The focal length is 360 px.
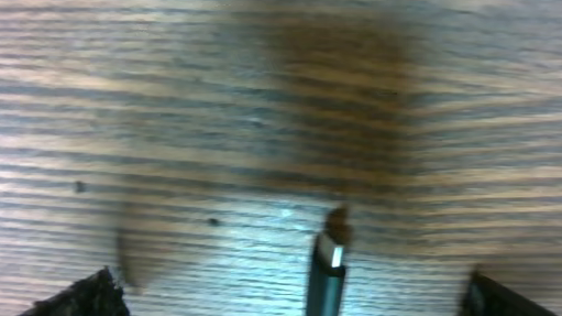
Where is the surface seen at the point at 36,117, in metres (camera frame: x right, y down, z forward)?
(-0.062, -0.010, 0.093)

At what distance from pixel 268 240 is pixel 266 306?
0.073 ft

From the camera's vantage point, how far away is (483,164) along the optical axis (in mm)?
82

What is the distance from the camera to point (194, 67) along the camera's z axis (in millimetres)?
84

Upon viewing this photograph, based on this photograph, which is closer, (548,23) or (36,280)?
(548,23)

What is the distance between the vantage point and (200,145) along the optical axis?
9.0 centimetres

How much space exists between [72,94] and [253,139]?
46mm

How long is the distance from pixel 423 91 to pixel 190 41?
0.05 metres

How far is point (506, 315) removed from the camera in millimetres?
75

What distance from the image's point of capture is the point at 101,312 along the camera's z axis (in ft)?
0.28

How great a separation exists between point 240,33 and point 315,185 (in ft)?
0.13

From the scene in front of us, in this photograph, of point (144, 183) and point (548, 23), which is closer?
point (548, 23)

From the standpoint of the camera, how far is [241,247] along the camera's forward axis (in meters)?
0.10

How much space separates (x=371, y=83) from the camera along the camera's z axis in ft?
0.26

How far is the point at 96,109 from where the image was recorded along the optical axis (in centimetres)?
9.0

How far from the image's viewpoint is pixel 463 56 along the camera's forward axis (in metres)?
0.07

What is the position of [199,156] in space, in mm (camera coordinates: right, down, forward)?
(-20, 0, 91)

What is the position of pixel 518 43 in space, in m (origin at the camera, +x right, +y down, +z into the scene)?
(0.050, -0.024, 0.073)

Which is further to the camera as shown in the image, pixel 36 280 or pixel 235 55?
pixel 36 280
